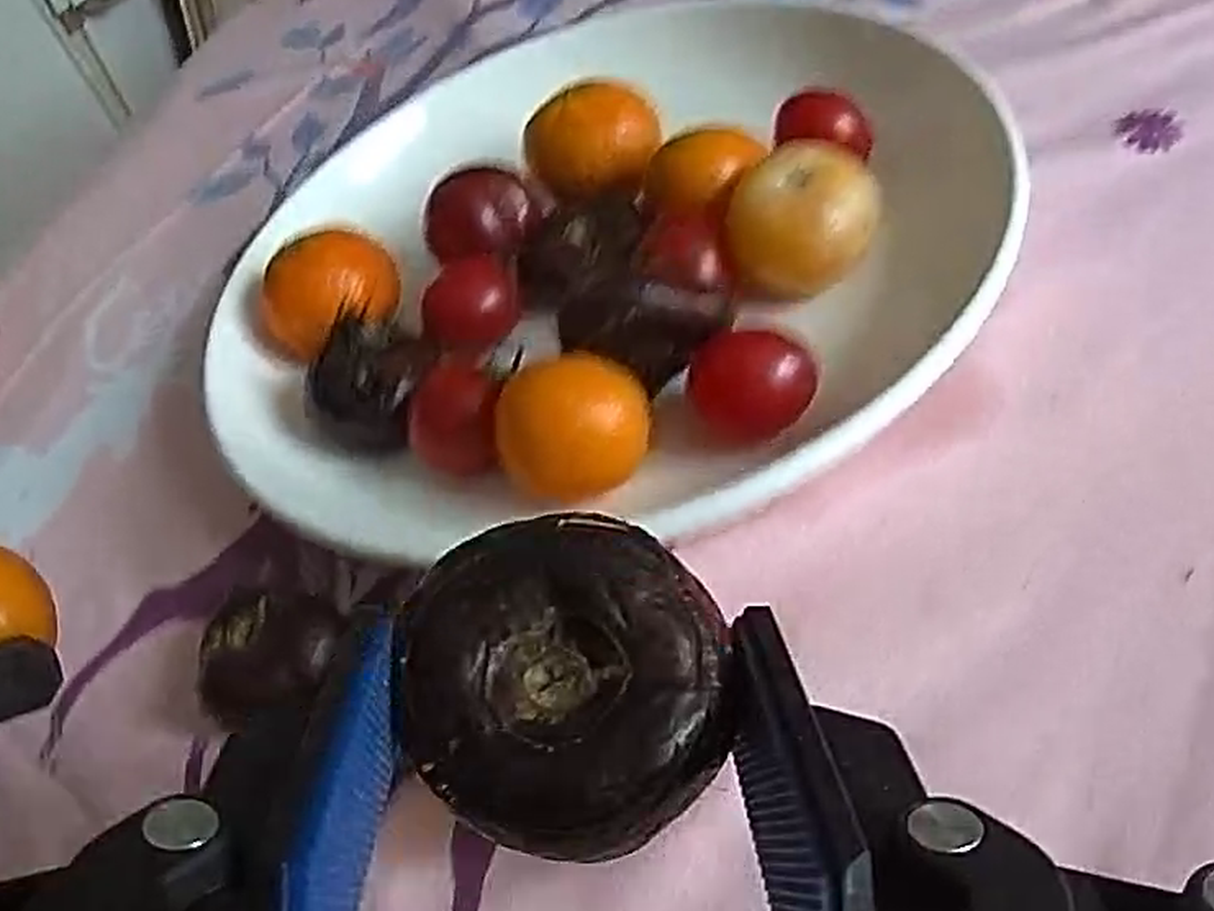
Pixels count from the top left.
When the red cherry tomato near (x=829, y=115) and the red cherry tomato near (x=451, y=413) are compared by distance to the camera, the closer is the red cherry tomato near (x=451, y=413).
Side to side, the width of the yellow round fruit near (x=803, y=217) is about 45 mm.
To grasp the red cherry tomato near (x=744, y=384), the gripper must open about 31 mm.
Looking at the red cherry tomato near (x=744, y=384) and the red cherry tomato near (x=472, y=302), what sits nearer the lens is the red cherry tomato near (x=744, y=384).
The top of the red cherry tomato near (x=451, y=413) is 34 mm above the work surface.
